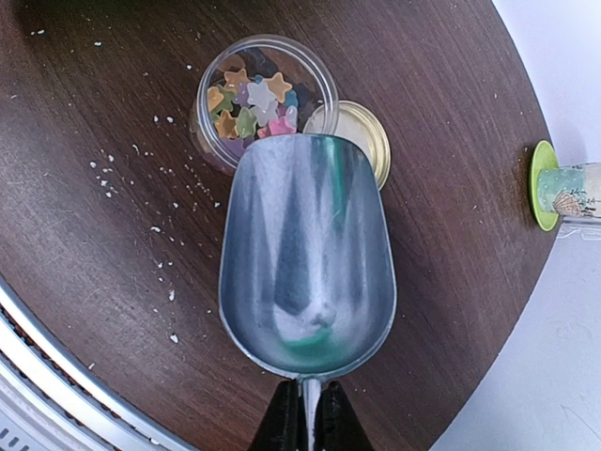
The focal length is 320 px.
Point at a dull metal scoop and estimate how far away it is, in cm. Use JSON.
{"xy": [305, 254], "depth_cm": 9.4}
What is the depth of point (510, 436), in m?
0.329
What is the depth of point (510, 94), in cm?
39.3
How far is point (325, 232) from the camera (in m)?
0.097
